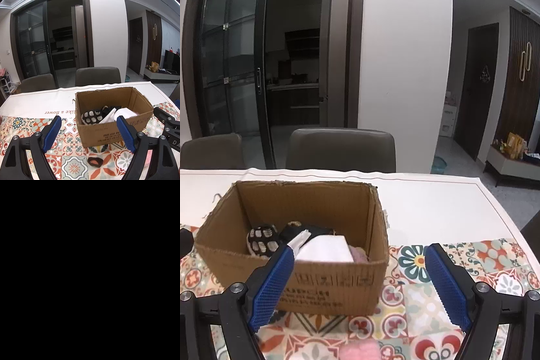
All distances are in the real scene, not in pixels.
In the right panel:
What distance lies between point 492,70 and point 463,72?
0.910 m

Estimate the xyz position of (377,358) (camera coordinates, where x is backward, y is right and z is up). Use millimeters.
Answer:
(-163, 20, -205)

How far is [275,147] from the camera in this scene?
2.564 metres

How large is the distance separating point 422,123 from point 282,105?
271.2 cm

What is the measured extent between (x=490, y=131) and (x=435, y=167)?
4.076 feet

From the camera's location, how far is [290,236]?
11.02 inches

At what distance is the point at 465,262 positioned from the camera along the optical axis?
34.6 cm

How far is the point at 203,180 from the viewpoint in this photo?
0.566 metres

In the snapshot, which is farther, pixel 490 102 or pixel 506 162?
pixel 490 102

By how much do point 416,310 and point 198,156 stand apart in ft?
3.007

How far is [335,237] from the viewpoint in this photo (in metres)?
0.282

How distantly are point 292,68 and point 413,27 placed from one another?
2810 mm

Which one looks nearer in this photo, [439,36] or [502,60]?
[439,36]

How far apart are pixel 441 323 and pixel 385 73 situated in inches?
51.76

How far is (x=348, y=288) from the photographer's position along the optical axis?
198mm

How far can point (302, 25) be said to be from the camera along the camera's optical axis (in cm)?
251.6

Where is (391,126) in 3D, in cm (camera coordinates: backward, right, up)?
(-136.8, 22.2, 38.0)

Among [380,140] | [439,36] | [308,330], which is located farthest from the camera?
[439,36]

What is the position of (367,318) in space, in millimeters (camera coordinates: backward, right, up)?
(-255, 13, -212)

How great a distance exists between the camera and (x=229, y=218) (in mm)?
263

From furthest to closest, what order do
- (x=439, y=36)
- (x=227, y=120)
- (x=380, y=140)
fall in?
(x=227, y=120) → (x=439, y=36) → (x=380, y=140)

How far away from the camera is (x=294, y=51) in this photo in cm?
285.3

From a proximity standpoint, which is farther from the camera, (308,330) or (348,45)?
(348,45)
